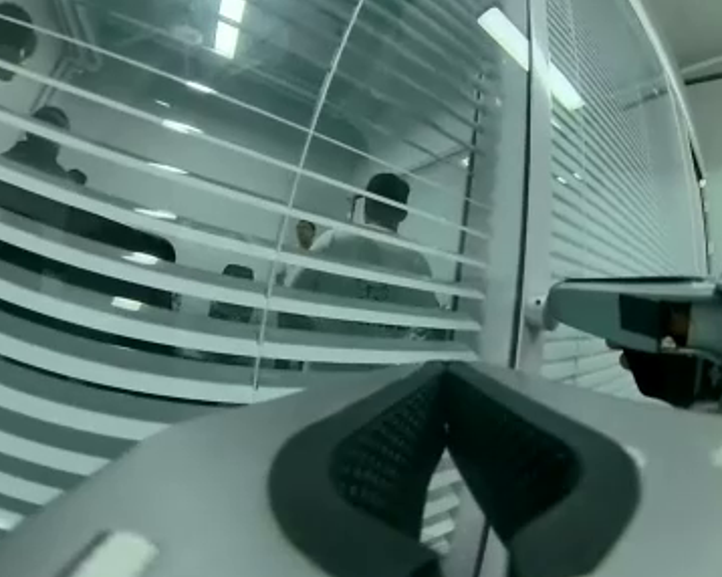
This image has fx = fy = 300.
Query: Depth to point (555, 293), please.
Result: 16 centimeters
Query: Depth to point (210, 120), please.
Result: 14 centimeters
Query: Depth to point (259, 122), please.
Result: 15 centimeters
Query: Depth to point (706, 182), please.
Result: 148 centimeters
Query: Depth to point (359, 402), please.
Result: 8 centimeters
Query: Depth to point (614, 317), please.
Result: 12 centimeters
